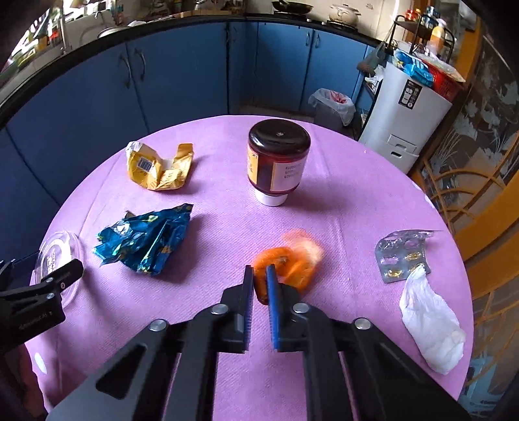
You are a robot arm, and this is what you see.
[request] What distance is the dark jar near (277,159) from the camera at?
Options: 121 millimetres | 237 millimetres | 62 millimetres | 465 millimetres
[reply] 121 millimetres
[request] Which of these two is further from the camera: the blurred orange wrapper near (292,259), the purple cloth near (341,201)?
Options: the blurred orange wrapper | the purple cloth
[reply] the purple cloth
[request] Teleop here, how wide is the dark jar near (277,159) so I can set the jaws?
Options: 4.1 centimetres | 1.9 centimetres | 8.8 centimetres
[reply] 4.1 centimetres
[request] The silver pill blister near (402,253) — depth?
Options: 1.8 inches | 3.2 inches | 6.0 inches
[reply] 6.0 inches
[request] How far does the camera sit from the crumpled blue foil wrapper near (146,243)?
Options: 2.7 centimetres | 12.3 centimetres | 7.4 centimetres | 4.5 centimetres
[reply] 12.3 centimetres
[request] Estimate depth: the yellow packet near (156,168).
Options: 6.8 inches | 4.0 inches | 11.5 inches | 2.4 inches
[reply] 6.8 inches
